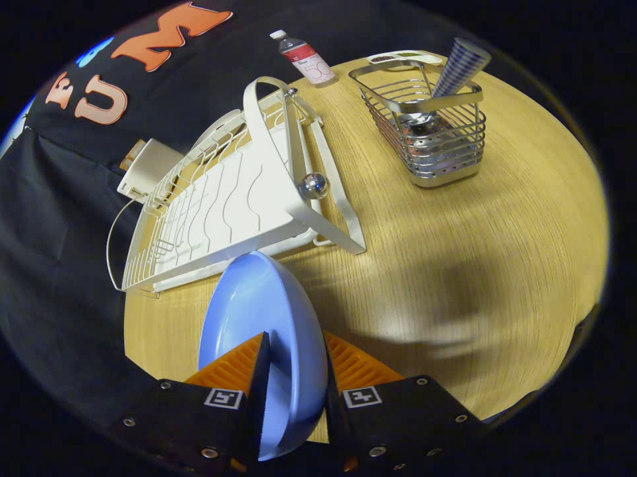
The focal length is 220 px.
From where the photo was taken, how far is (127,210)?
2.193ft

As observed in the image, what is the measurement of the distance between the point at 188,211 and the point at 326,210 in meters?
0.287

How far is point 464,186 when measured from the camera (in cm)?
15.2

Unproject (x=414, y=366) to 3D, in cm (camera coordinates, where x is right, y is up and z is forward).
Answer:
(7.4, -10.4, 12.1)

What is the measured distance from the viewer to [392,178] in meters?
0.194

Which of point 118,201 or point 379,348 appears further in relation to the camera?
point 118,201

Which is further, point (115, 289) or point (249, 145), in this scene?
point (115, 289)

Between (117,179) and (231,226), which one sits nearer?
(231,226)

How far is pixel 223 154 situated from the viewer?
387 mm

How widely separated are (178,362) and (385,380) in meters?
0.336

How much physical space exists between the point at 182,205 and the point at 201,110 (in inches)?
16.77

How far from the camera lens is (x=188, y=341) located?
243 mm

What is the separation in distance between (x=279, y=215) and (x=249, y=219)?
47 mm

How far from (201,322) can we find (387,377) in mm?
260

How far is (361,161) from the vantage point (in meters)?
0.221

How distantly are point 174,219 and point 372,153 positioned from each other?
39.5 cm

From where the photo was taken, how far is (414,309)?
14.1 centimetres

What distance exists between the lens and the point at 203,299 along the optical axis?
26.0cm

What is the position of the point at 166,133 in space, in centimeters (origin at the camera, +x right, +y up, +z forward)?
(-52.9, 45.3, 55.6)

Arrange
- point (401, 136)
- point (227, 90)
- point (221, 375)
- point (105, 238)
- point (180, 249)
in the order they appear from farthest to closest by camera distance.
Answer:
1. point (105, 238)
2. point (227, 90)
3. point (180, 249)
4. point (401, 136)
5. point (221, 375)

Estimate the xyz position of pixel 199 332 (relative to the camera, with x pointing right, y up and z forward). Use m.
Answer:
(-0.159, -0.149, 0.238)

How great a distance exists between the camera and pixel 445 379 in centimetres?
10.2

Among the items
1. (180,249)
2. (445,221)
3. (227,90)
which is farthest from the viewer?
(227,90)
